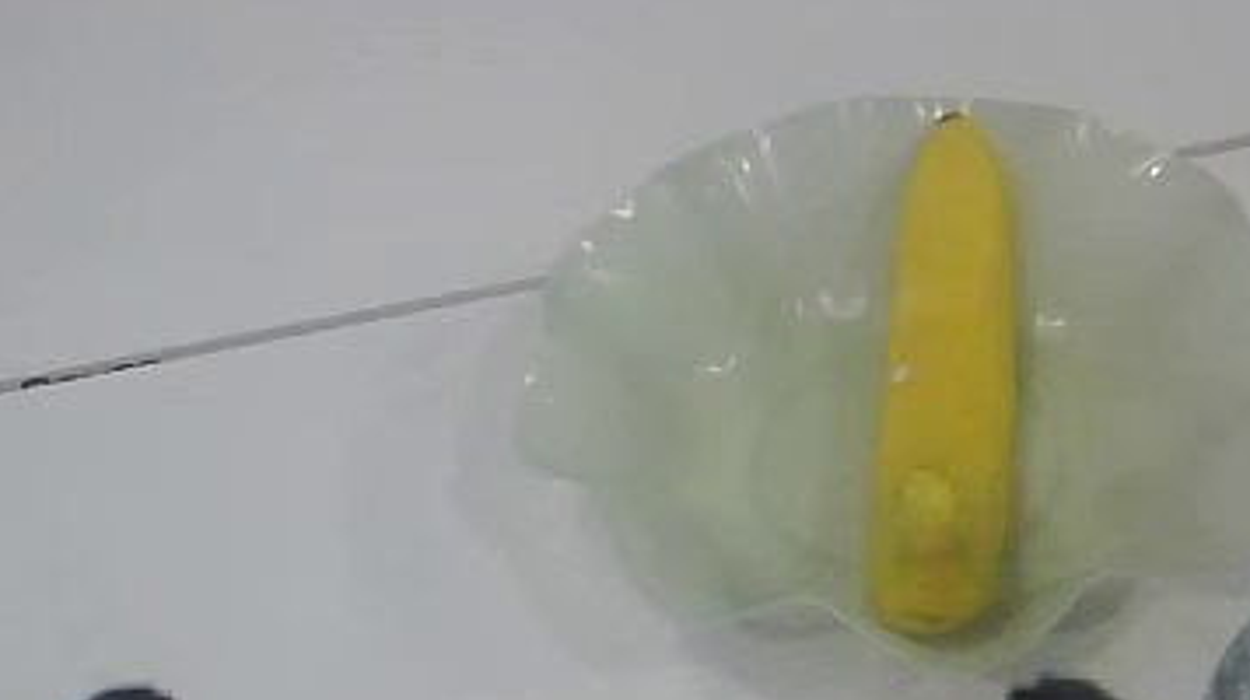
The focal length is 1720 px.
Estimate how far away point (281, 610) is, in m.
0.521
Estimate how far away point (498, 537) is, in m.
0.525
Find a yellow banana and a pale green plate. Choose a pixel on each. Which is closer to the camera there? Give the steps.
Yellow banana: pixel (954, 372), depth: about 48.2 cm
Pale green plate: pixel (705, 383), depth: about 54.0 cm
Depths: 48.2 < 54.0
Closer: yellow banana
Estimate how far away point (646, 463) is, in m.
0.505
